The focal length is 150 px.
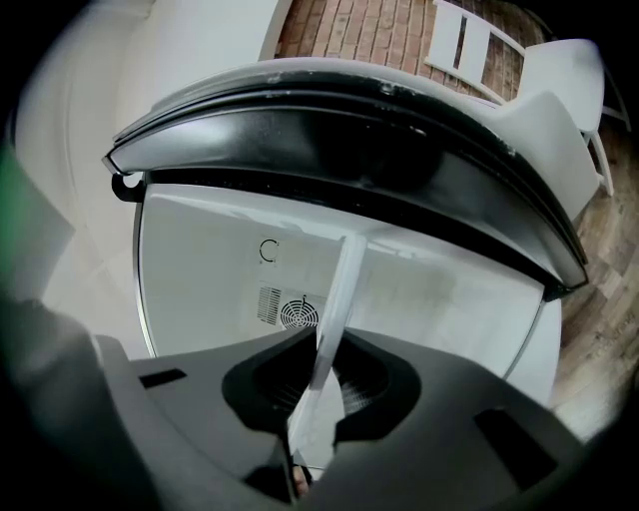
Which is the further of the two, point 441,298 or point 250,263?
point 250,263

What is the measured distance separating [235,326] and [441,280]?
0.44 m

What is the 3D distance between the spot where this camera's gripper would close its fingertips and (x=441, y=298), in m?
0.26

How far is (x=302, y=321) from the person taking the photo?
0.29 meters

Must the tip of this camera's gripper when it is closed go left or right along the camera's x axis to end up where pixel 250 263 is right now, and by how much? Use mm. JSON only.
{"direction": "left", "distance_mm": 145}

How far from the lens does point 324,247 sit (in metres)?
0.28

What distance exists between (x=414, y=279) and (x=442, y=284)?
2.16 inches

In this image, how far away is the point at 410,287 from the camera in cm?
25.6

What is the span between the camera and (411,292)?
0.26 meters

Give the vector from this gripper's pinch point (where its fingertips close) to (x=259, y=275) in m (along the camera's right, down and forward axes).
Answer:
(-0.127, -0.005, 0.193)

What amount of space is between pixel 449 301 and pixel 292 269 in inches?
11.76

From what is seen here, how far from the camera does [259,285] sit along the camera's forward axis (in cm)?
30.2

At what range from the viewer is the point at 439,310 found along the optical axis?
0.737ft

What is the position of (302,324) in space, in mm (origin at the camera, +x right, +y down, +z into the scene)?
(-43, 146, 289)

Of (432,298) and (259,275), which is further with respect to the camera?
(259,275)

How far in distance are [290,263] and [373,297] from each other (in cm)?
17.4

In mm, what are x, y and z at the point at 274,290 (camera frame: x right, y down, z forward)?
(-102, 78, 300)

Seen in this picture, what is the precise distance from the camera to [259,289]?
30.3 centimetres

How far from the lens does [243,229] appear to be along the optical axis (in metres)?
0.27

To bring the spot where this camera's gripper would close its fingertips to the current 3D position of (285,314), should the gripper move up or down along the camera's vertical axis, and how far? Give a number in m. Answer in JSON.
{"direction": "down", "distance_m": 0.076}

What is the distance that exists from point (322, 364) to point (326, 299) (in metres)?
0.20

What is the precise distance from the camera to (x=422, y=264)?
24.7cm

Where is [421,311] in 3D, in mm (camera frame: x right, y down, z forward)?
(192, 114, 252)

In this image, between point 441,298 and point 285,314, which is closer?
point 441,298

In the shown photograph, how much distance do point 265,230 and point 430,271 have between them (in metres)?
0.33
